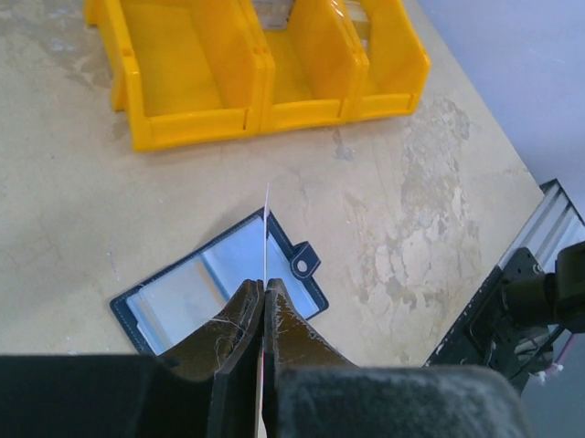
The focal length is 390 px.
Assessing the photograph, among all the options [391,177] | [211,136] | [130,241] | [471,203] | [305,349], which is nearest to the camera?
[305,349]

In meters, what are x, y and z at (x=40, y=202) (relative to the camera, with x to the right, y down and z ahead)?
(-0.195, -0.013, 0.297)

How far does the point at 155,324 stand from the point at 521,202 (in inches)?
23.37

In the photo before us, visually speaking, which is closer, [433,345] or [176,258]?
[176,258]

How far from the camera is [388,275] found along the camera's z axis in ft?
1.48

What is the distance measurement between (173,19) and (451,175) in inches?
16.27

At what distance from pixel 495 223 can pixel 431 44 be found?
1.020 feet

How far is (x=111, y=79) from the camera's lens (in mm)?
357

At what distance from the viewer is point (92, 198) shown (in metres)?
0.32

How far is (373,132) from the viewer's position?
510 millimetres

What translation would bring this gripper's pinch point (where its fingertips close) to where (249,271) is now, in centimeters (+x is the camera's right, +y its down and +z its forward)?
(-2.7, 1.9, 19.0)

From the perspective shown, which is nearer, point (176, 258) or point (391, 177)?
point (176, 258)

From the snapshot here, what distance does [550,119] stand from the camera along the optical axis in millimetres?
634

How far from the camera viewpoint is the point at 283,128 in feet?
1.30

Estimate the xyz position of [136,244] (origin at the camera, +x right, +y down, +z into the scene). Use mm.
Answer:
(-130, 21, 323)

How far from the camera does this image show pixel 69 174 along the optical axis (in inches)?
12.36

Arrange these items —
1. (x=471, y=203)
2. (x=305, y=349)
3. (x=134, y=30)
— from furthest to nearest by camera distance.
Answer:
1. (x=471, y=203)
2. (x=134, y=30)
3. (x=305, y=349)

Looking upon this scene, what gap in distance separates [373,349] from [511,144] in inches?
18.82

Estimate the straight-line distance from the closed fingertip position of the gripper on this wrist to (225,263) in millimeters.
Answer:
197

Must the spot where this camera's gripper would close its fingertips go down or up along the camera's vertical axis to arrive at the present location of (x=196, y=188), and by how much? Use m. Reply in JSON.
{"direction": "up", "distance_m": 0.055}

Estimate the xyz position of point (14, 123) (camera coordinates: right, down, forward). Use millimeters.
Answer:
(-221, -76, 305)

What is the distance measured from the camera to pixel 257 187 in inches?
15.70

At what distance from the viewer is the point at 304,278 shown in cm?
33.4

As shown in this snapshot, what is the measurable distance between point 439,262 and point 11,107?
1.557 ft

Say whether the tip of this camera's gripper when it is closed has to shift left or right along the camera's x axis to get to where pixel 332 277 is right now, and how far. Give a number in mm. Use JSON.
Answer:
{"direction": "right", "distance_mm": 52}

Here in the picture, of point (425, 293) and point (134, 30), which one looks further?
point (425, 293)

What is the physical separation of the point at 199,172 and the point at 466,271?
36.9 centimetres
